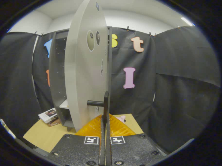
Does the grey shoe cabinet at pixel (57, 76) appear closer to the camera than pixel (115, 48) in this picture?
yes
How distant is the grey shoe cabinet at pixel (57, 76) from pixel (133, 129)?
around 83.7 centimetres
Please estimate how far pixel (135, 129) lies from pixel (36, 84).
around 137.2 centimetres
